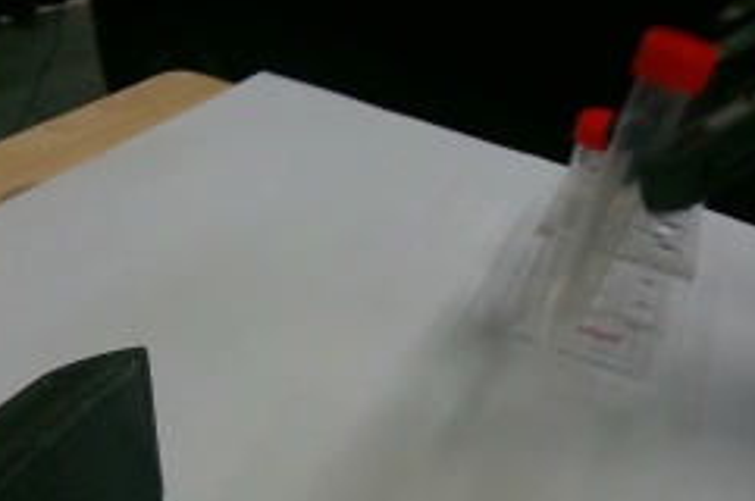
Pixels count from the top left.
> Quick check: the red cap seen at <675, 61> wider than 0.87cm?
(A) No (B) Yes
B
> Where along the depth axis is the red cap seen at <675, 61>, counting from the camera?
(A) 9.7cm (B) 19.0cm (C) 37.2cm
B
